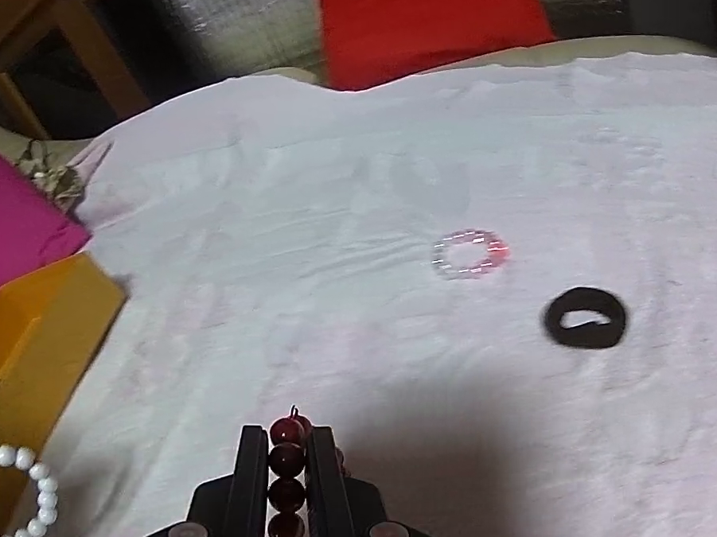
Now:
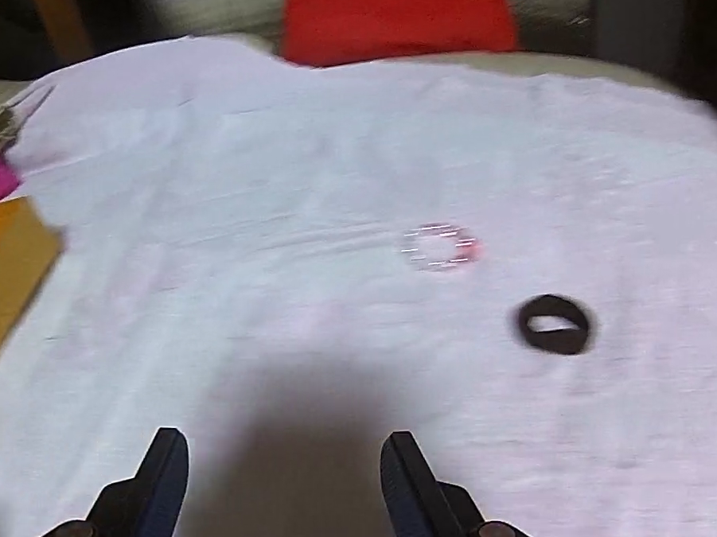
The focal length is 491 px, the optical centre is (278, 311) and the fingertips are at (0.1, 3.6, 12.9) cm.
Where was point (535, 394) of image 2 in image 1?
[564, 393]
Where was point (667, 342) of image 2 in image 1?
[705, 323]
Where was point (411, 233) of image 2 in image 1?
[442, 243]
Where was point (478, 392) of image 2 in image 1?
[505, 397]
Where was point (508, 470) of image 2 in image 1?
[534, 476]
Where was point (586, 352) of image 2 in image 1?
[617, 344]
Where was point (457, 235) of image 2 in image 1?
[486, 240]
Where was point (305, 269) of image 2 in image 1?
[341, 291]
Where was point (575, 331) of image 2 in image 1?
[606, 323]
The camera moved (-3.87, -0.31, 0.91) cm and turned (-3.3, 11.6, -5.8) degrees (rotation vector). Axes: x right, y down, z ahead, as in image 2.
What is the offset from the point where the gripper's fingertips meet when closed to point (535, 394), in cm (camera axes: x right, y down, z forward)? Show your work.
Same point in image 1: (564, 393)
Lens distortion: large, but it has little effect on this depth
Corrected for the turn = (564, 393) rotated by (3.3, -11.6, 5.8) degrees = (435, 379)
Shift in x = 435 - 535 = -100 px
Pixels from centre = 435 - 278 = 157 px
Depth = (focal length * move right - pixels from centre * move ahead) / shift = (491 * (-3.87) - 157 * 0.91) / (-100) = (-1900.17 - 142.87) / (-100) = -2043.04 / (-100) = 20.4 cm
Right of the camera ≈ 12.0 cm
Down from the camera ≈ 3.9 cm
From the fingertips = (right, down, depth) - fingertips = (12.0, 3.9, 20.4) - (0.1, 3.6, 12.9) = (11.9, 0.3, 7.5) cm
Between the fingers? no
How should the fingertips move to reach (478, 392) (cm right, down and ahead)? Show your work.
Same point in image 1: (505, 397)
Lens distortion: large, but it has little effect on this depth
Corrected for the turn = (505, 397) rotated by (3.3, -11.6, 5.8) degrees = (384, 379)
Shift in x = 384 - 478 = -94 px
Pixels from centre = 384 - 278 = 106 px
Depth = (focal length * move right - pixels from centre * move ahead) / shift = (491 * (-3.87) - 106 * 0.91) / (-94) = (-1900.17 - 96.46) / (-94) = -1996.63 / (-94) = 21.2 cm
Right of the camera ≈ 9.3 cm
Down from the camera ≈ 3.8 cm
From the fingertips = (right, down, depth) - fingertips = (9.3, 3.8, 21.2) - (0.1, 3.6, 12.9) = (9.2, 0.2, 8.3) cm
Between the fingers? no
